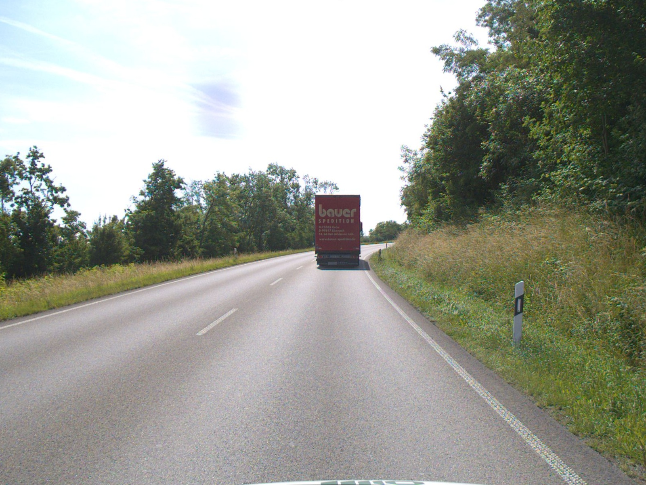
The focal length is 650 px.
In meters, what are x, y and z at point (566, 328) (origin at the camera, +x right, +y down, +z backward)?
(4.24, 1.43, -11.25)

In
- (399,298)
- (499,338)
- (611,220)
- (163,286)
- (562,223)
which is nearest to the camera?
(499,338)

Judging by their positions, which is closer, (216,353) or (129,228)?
(216,353)

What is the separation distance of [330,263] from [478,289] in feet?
59.7

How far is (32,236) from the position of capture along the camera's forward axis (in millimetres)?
46988

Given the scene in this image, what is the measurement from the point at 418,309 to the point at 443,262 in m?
10.0

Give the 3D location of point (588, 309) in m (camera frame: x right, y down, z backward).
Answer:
(4.52, 1.08, -11.01)

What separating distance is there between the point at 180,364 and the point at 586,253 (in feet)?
29.5

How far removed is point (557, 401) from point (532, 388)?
1.86ft

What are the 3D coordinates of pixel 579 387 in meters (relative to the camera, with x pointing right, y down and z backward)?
(2.64, 1.42, -6.65)

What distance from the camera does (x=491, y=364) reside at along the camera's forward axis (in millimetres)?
8226

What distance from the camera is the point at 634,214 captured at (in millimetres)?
13763

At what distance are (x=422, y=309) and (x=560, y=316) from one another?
379 centimetres

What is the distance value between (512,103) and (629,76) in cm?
1267

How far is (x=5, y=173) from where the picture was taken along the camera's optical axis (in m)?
38.5

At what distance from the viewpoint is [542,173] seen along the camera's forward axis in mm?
24037

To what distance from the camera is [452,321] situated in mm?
12540

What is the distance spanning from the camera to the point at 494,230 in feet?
69.4

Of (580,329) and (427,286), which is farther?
(427,286)

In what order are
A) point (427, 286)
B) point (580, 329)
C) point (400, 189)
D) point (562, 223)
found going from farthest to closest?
1. point (400, 189)
2. point (427, 286)
3. point (562, 223)
4. point (580, 329)

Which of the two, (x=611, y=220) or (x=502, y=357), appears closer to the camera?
(x=502, y=357)

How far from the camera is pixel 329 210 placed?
1414 inches

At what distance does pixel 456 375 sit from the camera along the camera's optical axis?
7.56 m
